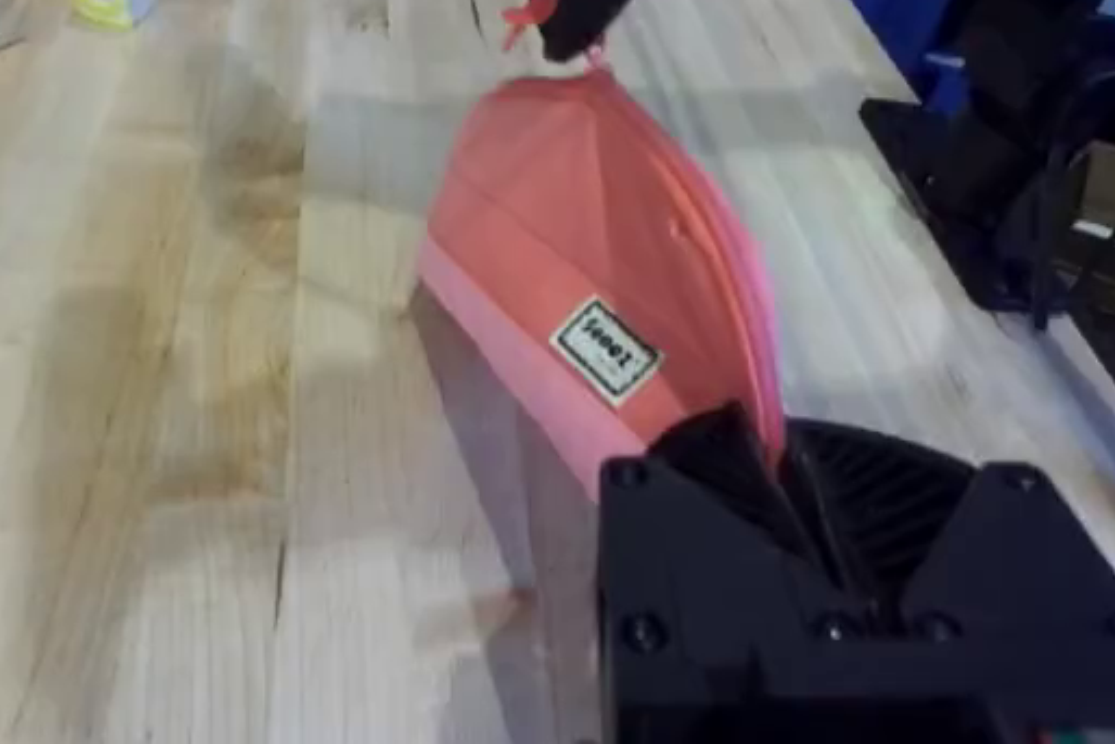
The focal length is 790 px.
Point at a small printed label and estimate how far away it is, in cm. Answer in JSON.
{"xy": [612, 356], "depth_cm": 22.0}
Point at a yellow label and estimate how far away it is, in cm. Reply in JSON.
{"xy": [96, 9], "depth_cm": 42.1}
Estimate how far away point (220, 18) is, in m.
0.45
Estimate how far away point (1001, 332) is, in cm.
44.9
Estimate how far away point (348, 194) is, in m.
0.39
